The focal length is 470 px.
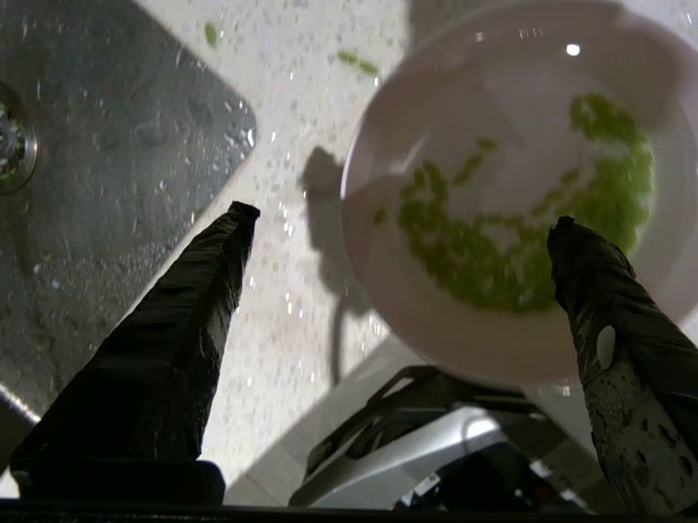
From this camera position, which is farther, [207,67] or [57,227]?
[57,227]

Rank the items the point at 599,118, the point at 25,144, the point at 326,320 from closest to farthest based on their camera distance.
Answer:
the point at 599,118 → the point at 326,320 → the point at 25,144

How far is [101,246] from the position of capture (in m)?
0.47

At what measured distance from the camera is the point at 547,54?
0.16 metres

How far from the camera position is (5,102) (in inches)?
17.43

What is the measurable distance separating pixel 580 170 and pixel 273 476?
0.20m

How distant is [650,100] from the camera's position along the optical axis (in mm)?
155

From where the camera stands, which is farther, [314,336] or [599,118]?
[314,336]

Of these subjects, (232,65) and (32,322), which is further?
(32,322)

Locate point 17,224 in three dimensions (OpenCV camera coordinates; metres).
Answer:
(-0.332, -0.037, 0.483)

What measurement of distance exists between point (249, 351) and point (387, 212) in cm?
9.8

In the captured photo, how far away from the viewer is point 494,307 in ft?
0.62

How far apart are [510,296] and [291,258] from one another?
0.09m

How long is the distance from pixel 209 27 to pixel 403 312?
0.14 m

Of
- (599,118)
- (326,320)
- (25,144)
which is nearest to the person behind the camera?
(599,118)

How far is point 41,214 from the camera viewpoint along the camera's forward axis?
47.2 centimetres

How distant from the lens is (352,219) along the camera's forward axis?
0.17 metres

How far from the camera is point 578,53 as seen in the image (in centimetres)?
15.4

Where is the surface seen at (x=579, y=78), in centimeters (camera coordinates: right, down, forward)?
(7.9, -6.3, 16.3)

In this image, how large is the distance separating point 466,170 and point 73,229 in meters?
0.43

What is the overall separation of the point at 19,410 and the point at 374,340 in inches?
21.22

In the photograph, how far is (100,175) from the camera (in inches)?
17.50

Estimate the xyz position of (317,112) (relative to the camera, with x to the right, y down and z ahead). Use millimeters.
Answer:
(-12, -60, 194)
